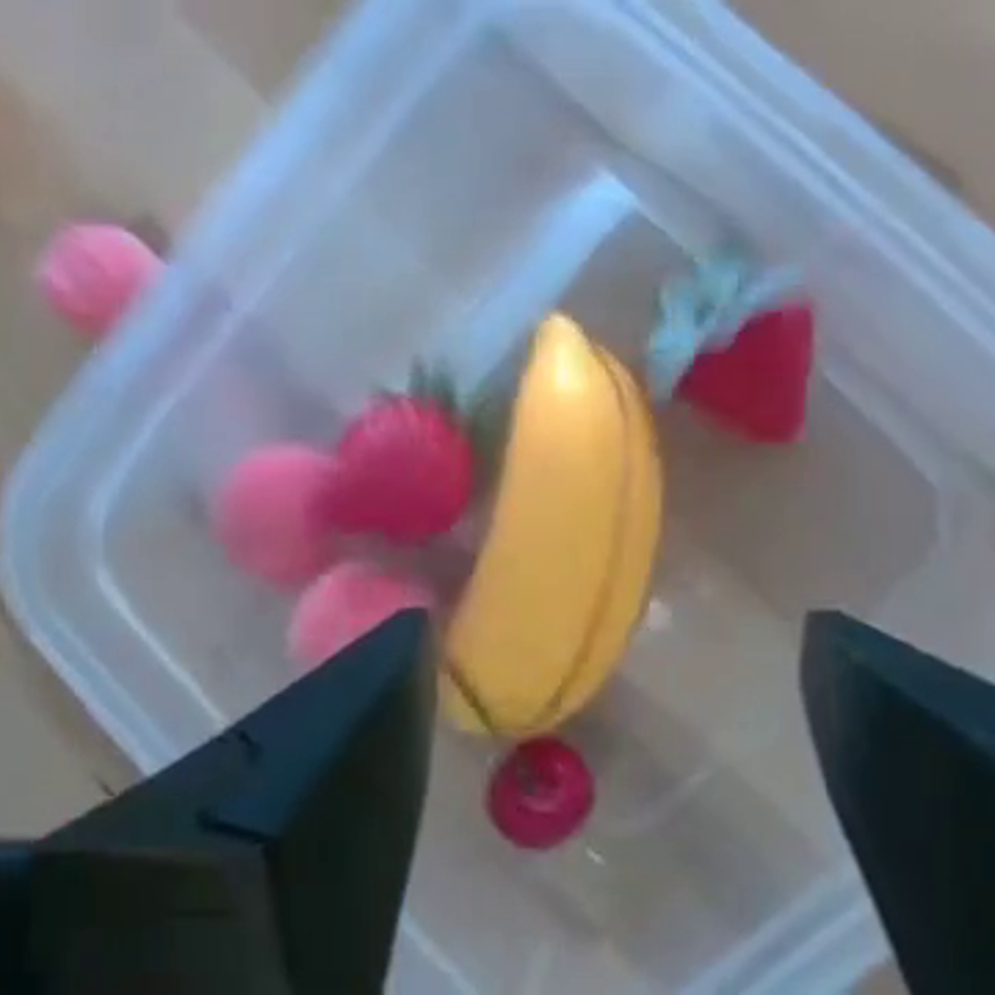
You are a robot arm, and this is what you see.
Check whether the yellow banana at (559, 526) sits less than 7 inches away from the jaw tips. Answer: Yes.
